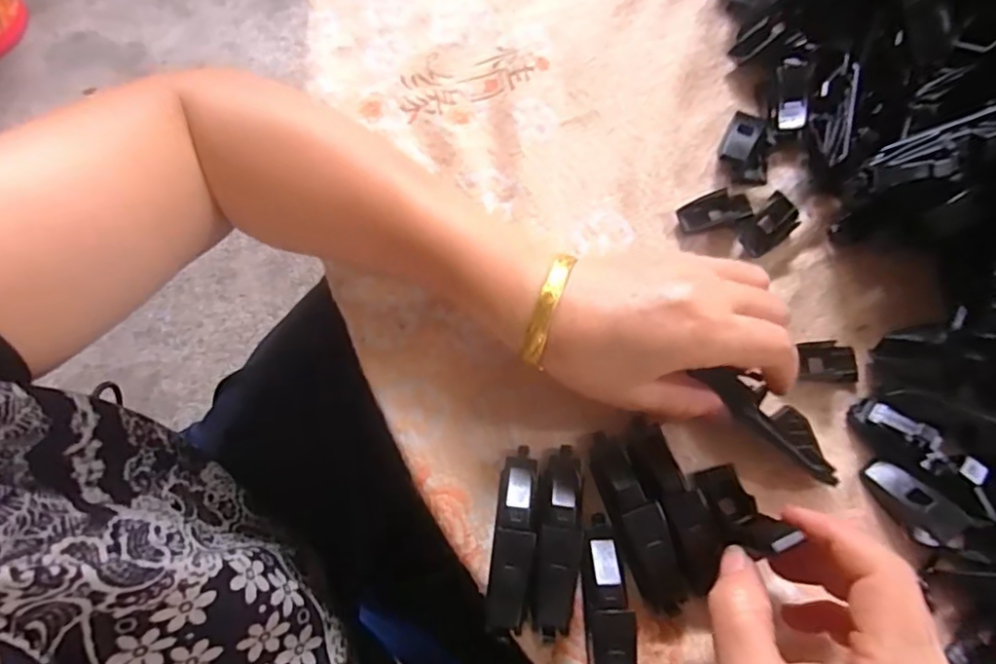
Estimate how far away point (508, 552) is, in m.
0.25
